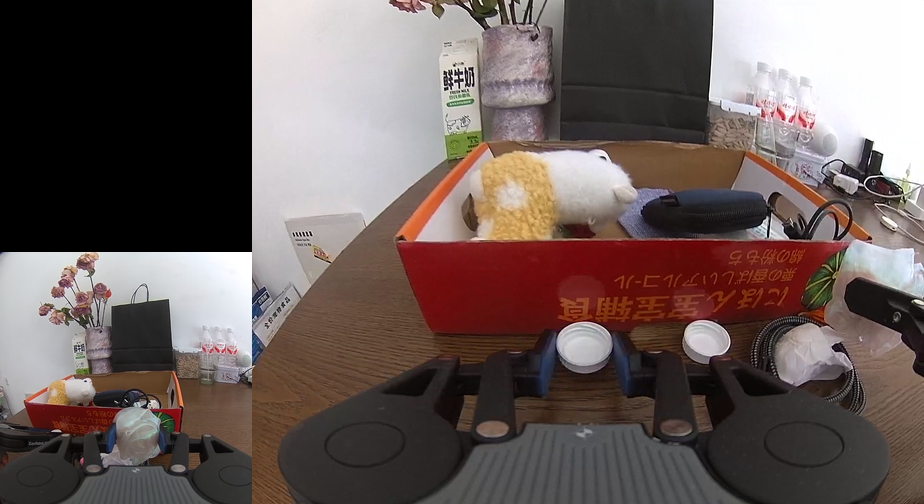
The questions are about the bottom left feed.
- how far away is the spot at x=119, y=324 from the plastic bag at x=137, y=434
- ~55.3 centimetres
- The spot at x=66, y=347 — depth?
- ~82.3 centimetres
- which one is more distant the spot at x=205, y=446 or the plastic bag at x=137, y=434
- the plastic bag at x=137, y=434
- Where along the depth axis is the spot at x=78, y=276, counting from the camera?
- ~67.2 centimetres
- Check which of the spot at x=119, y=324 and the spot at x=80, y=397 is farther from the camera.
- the spot at x=119, y=324
- So is the spot at x=110, y=314 further from the camera than 89 centimetres, would you say? Return a boolean.
- false
- the depth at the spot at x=29, y=425?
- ~30.4 centimetres
